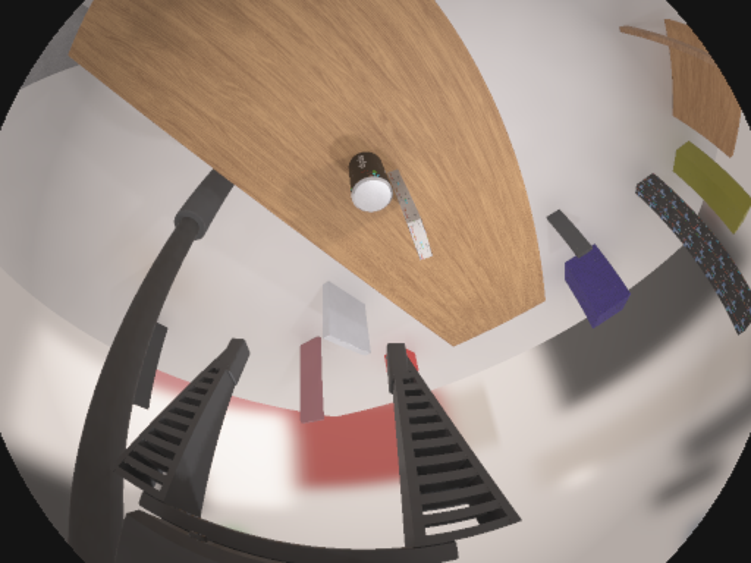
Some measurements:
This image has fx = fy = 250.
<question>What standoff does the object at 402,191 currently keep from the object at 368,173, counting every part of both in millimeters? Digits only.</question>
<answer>14</answer>
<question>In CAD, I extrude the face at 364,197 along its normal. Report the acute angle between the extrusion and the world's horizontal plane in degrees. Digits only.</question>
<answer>89</answer>
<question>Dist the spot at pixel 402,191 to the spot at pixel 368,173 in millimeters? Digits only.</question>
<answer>77</answer>
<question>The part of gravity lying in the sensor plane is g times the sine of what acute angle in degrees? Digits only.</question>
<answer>50</answer>
